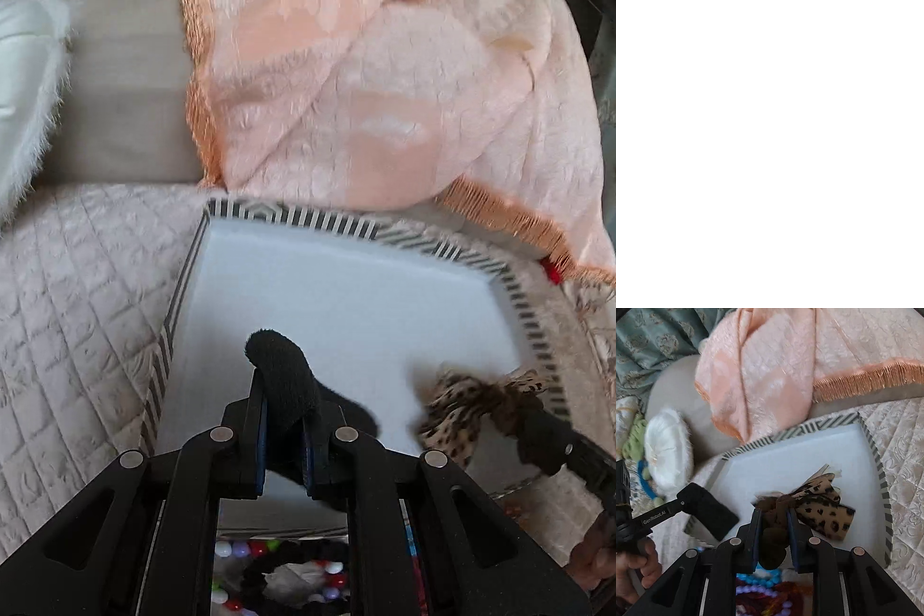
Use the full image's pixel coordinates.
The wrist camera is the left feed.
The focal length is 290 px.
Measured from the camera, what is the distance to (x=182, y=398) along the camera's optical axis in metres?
0.152

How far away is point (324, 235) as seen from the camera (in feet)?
0.821

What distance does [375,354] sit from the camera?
0.675 ft

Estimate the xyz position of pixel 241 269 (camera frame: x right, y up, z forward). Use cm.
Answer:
(-5.1, 3.0, 22.2)

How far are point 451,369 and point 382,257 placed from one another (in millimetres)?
121

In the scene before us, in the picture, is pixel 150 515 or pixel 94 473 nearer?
pixel 150 515

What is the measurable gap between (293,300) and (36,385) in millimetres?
200

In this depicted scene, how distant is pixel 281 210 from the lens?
0.757 feet

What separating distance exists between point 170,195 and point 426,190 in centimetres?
29.4

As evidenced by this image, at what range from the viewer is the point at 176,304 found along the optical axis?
16.0cm

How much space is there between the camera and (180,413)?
14.6 cm

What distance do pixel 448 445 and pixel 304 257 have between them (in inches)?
7.23

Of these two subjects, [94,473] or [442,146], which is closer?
[94,473]

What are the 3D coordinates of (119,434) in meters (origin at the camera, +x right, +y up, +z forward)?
(-0.107, -0.074, 0.131)

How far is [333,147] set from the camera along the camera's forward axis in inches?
11.10

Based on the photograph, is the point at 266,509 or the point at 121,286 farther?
the point at 121,286

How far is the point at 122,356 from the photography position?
16.0 cm
